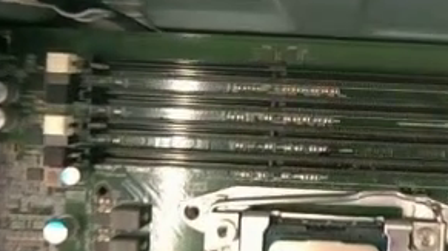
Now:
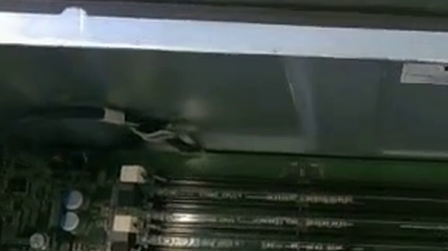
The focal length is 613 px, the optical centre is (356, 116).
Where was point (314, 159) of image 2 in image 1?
[293, 40]
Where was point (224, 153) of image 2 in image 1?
[179, 32]
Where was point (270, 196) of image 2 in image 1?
[237, 86]
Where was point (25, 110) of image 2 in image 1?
out of view
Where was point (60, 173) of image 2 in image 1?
out of view
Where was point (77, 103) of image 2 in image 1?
out of view
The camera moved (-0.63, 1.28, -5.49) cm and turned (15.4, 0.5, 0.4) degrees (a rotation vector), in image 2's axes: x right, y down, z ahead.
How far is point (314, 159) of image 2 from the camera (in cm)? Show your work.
Same point in image 1: (293, 40)
Lens distortion: small
With the camera's turn undone = (293, 40) rotated by (-15.4, -0.5, -0.4) degrees = (287, 206)
Shift in y = 206 - 159 = 47 px
Pixels from centre = 206 - 116 = 90 px
Depth = (focal length × move down - pixels from centre × move ahead) / shift = (613 × 1.28 - 90 × (-5.49)) / 47 = (784.64 - (-494.1)) / 47 = 1278.74 / 47 = 27.2 cm
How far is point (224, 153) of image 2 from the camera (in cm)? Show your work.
Same point in image 1: (179, 32)
Lens distortion: small
With the camera's turn undone = (179, 32) rotated by (-15.4, -0.5, -0.4) degrees = (173, 199)
Shift in x = 173 - 224 = -51 px
Pixels from centre = 173 - 356 = -183 px
Depth = (focal length × move right - pixels from centre × move ahead) / shift = (613 × (-0.63) - (-183) × (-5.49)) / (-51) = (-386.19 - 1004.67) / (-51) = -1390.86 / (-51) = 27.3 cm
